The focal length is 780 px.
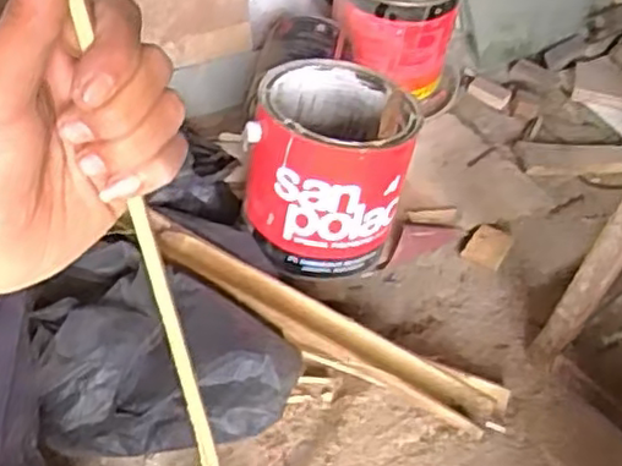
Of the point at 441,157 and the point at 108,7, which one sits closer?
the point at 108,7

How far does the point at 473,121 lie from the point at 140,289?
0.518m

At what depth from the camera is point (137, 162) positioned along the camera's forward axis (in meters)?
0.285

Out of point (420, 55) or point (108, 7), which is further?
point (420, 55)

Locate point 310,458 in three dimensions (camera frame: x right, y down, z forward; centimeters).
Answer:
(-0.1, 18.9, 67.4)

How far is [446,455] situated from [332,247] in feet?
0.673

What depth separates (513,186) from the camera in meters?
0.900

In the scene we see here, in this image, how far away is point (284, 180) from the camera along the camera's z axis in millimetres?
694

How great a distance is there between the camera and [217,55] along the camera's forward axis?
0.954 m

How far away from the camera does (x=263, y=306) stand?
0.681 meters

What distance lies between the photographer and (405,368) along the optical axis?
66.3 cm

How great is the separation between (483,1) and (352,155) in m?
0.467

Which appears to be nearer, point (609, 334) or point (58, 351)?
point (58, 351)

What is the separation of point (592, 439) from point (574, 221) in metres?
0.264

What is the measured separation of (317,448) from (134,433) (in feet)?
0.513

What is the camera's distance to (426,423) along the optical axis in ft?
2.311

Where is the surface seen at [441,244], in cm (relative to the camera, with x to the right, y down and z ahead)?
(13.6, 1.0, 83.2)

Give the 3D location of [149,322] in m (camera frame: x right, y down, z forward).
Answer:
(-0.126, 0.069, 0.610)

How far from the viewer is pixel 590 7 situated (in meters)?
1.065

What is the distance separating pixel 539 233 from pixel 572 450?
24.3 centimetres

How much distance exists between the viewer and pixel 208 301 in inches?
25.52

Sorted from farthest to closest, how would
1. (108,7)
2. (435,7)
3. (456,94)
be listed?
1. (456,94)
2. (435,7)
3. (108,7)

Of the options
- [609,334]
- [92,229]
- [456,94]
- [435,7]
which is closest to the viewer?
[92,229]
